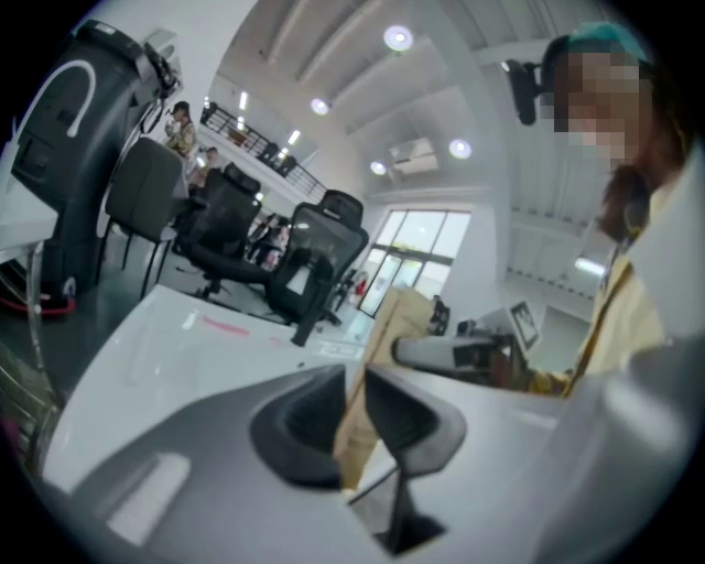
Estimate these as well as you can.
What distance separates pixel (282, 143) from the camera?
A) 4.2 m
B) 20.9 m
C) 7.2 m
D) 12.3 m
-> A)
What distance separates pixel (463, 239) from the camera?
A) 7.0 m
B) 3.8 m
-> B)
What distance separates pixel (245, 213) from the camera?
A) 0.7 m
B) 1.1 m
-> B)
